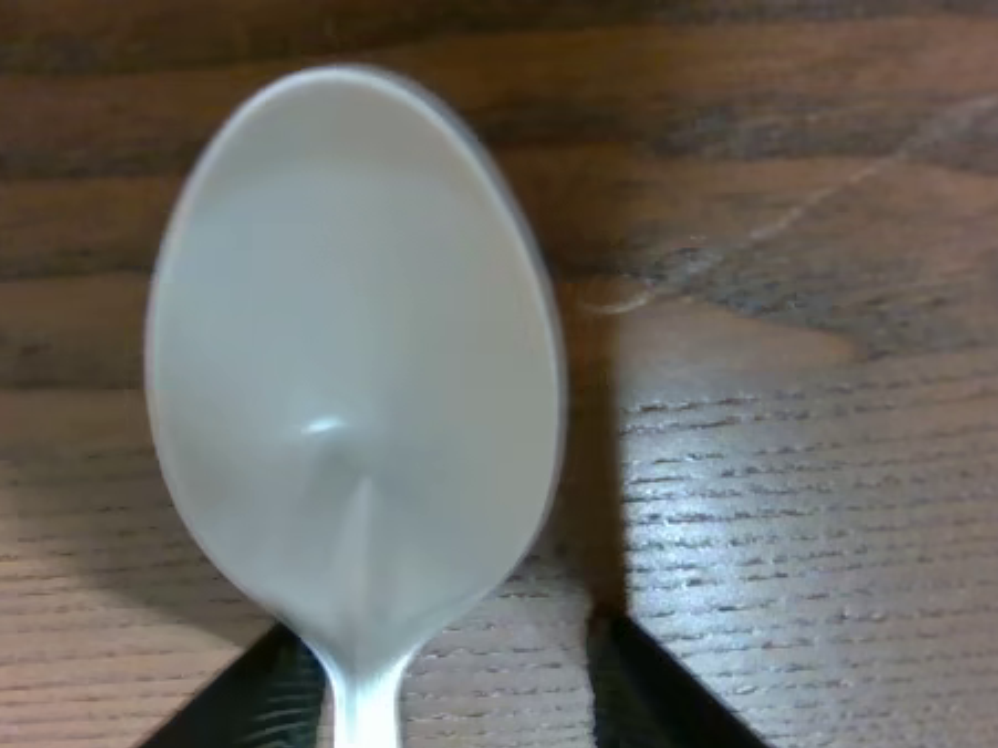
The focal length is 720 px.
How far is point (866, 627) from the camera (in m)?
0.10
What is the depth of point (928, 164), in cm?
6.6
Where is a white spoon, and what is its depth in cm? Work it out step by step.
Location: (357, 364)
Edges: (187, 522), (554, 316)
Apparent size = sqrt((554 - 187)^2 + (522 - 316)^2) = 421 px
Physical size: about 4.5 cm
Distance from the camera = focal length * physical size / apparent size = 720 * 4.5 / 421 = 7.7 cm
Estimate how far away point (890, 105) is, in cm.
6.4
